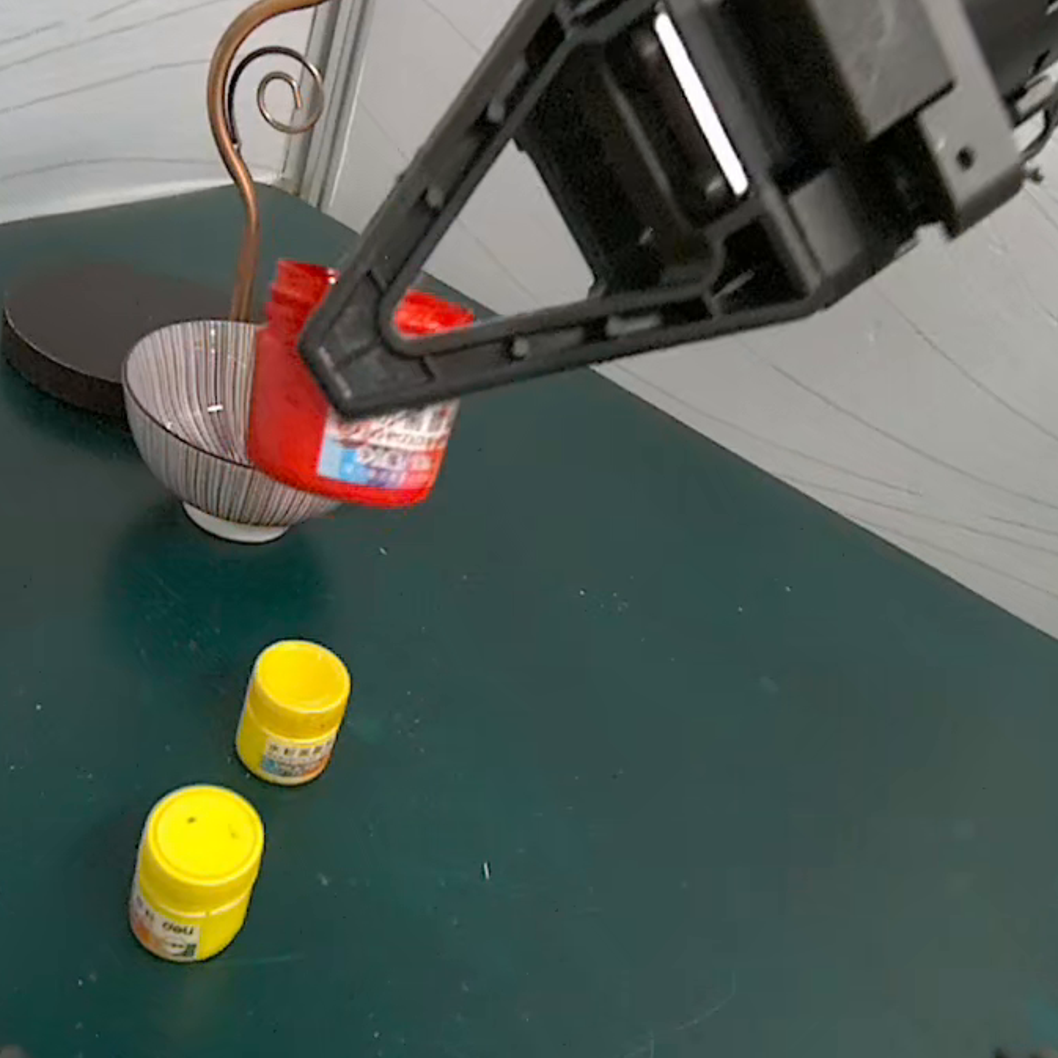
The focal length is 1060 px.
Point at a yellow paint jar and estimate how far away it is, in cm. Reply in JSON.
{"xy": [206, 832], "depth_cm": 29.6}
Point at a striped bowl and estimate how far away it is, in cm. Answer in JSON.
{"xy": [195, 360], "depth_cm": 46.6}
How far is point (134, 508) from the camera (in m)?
0.451
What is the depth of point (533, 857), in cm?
37.3
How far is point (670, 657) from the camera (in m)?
0.490
